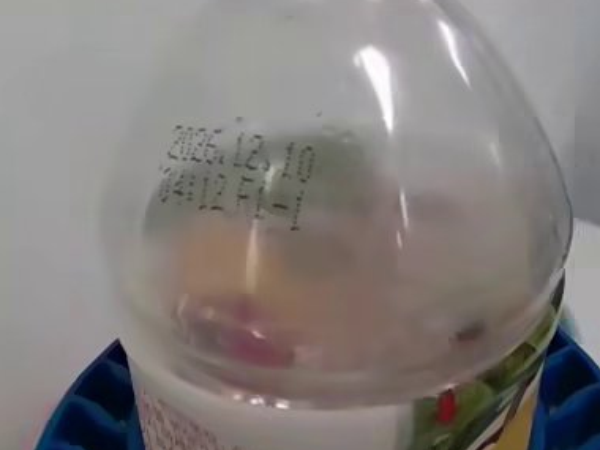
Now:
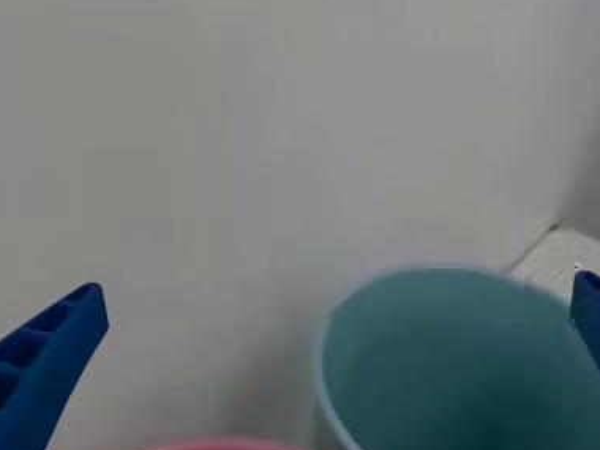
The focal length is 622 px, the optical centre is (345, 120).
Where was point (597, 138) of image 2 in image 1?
[578, 126]
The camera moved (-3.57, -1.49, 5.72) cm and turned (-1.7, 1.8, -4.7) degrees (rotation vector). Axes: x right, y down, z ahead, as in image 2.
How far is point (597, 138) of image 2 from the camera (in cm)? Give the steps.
Same point in image 1: (578, 126)
Lens distortion: small
Without the rotation = (578, 126) rotated by (1.7, -1.8, 4.7) degrees = (555, 126)
Parallax in x = 555 - 597 = -42 px
Pixels from centre = 555 - 345 = 210 px
Depth = (focal length × move right - pixels from centre × move ahead) / parallax = (622 × (-3.57) - 210 × 5.72) / (-42) = (-2220.54 - 1201.2) / (-42) = -3421.74 / (-42) = 81.5 cm
